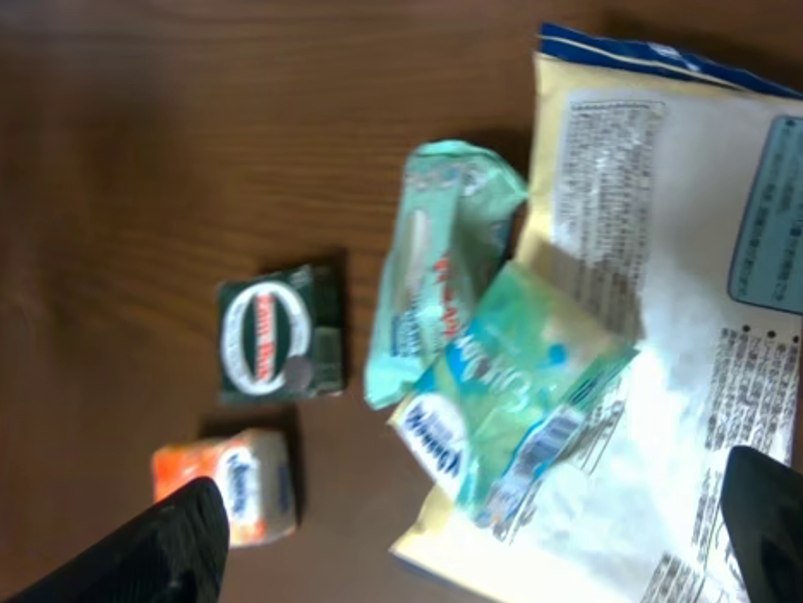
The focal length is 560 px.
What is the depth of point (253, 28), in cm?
33.8
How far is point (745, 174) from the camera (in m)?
0.157
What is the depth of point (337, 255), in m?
0.291
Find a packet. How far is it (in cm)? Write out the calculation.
Location: (491, 414)
Edges: (439, 486), (574, 304)
Span in the image = √((574 − 439)² + (486 − 304)²) = 227 px
Physical span ≈ 7.2 cm
Depth = focal length × physical span ÷ span in the image = 560 × 7.2 ÷ 227 = 17.8 cm
